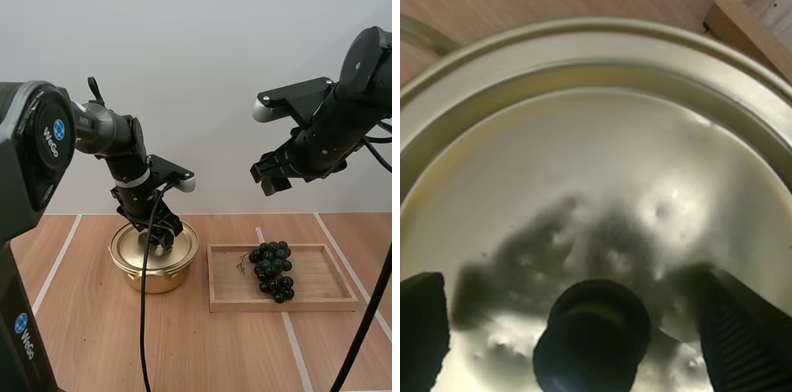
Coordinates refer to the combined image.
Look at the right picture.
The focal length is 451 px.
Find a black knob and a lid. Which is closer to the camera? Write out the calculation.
Black knob: pixel (590, 348), depth ≈ 9.8 cm
Lid: pixel (624, 179), depth ≈ 12.9 cm
Compare the depths: 9.8 < 12.9
Closer: black knob
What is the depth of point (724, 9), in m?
0.174
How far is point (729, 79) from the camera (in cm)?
12.5
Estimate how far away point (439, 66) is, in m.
0.124
